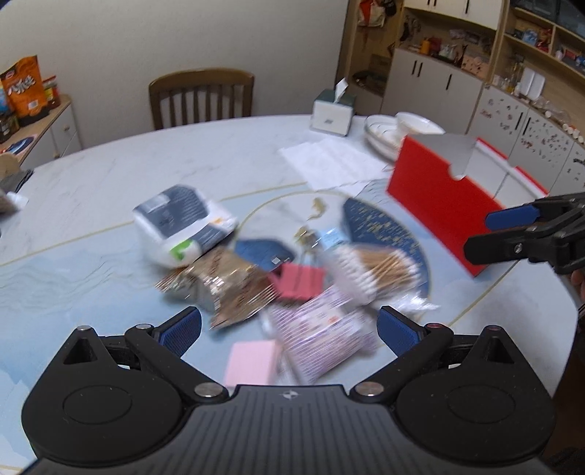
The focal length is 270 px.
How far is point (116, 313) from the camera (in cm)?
23.3
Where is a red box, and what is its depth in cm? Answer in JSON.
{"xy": [438, 204], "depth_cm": 34.6}
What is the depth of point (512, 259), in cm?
12.1
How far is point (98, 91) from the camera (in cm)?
79.8
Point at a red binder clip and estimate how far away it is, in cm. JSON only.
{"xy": [298, 279], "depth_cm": 25.6}
